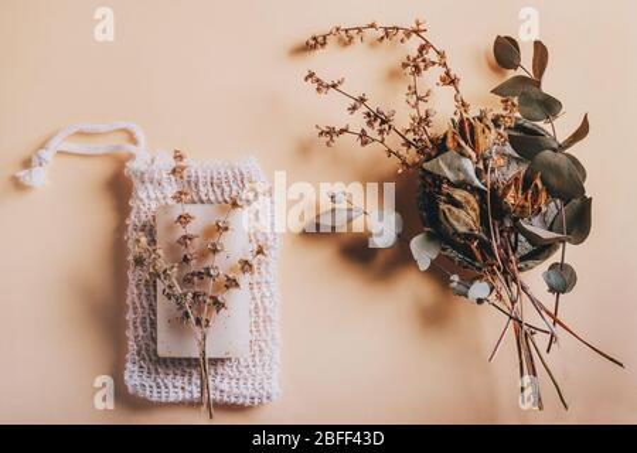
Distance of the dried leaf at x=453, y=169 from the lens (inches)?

22.2in or so.

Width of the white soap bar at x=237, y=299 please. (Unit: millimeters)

About 51mm, judging by the image.

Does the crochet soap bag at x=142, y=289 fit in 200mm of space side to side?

Yes.

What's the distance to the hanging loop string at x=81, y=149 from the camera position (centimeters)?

The depth is 61.9cm.

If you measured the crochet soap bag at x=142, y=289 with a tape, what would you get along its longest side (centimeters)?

I'd put the crochet soap bag at x=142, y=289 at 17.6cm.

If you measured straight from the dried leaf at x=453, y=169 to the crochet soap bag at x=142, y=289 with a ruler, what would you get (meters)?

That's roughly 0.192m.

